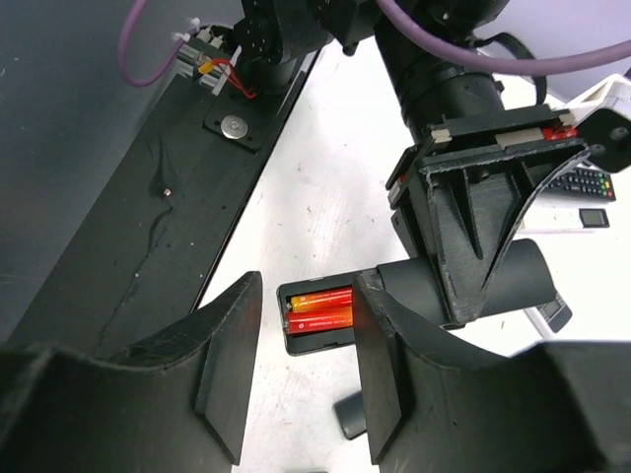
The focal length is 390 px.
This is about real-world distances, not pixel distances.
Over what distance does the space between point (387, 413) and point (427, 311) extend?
127mm

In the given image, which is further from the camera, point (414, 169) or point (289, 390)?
point (289, 390)

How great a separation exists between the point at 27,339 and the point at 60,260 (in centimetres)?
7.4

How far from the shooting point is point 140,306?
0.373 metres

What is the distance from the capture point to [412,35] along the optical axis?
21.1 cm

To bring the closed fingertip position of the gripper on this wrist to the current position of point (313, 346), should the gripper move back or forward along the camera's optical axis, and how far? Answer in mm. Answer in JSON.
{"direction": "forward", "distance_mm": 46}

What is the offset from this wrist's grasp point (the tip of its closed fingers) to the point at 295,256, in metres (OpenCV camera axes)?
(-0.017, 0.005, 0.281)

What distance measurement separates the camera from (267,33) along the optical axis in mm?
350

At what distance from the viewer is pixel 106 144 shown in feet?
1.331

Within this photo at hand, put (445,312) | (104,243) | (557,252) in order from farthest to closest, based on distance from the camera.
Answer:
(557,252)
(104,243)
(445,312)

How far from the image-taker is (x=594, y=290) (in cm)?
53.5

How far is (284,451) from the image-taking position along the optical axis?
1.228 feet

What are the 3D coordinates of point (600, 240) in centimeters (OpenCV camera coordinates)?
(42.1, 0.8, 56.2)

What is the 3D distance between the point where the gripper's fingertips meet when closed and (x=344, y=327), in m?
0.060

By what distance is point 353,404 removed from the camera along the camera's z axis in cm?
39.9

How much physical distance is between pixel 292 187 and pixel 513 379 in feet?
1.381

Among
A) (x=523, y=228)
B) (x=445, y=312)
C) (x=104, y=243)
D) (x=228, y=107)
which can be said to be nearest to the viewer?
(x=445, y=312)

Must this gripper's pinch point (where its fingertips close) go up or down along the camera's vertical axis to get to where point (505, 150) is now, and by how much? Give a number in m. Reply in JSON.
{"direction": "up", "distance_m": 0.065}

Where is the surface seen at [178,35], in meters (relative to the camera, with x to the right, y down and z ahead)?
(-0.160, -0.237, 0.458)

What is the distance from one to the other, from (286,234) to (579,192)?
1.415 ft

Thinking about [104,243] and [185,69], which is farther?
[185,69]

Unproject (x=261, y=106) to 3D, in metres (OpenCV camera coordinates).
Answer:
(-0.061, -0.152, 0.461)

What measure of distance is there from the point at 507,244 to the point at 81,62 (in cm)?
46.2

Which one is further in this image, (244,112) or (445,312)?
(244,112)

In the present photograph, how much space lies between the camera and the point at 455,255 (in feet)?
0.662

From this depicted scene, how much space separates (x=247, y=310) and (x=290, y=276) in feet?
1.015

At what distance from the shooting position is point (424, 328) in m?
0.092
